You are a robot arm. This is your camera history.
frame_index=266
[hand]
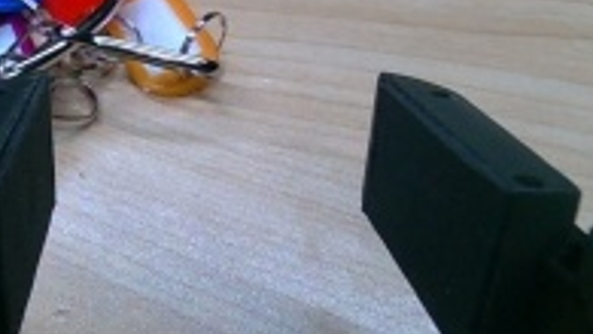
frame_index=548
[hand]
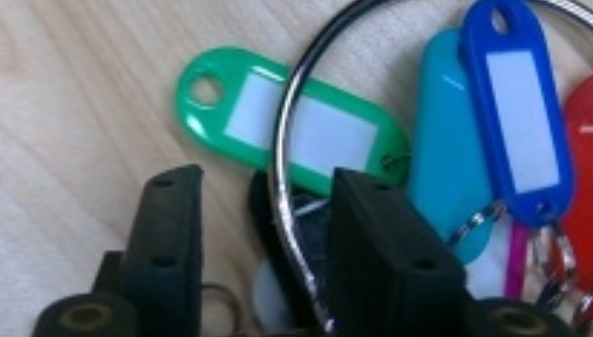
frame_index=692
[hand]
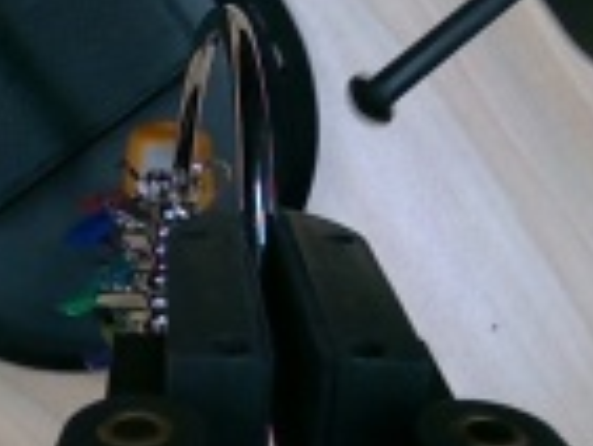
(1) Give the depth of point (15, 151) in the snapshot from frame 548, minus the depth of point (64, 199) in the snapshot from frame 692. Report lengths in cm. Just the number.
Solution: -18.4
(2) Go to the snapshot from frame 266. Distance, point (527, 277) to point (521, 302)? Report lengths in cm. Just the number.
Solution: 0.3
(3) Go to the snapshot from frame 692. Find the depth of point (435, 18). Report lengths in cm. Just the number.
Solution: 34.2
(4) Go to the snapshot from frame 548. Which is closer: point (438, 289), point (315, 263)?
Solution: point (438, 289)
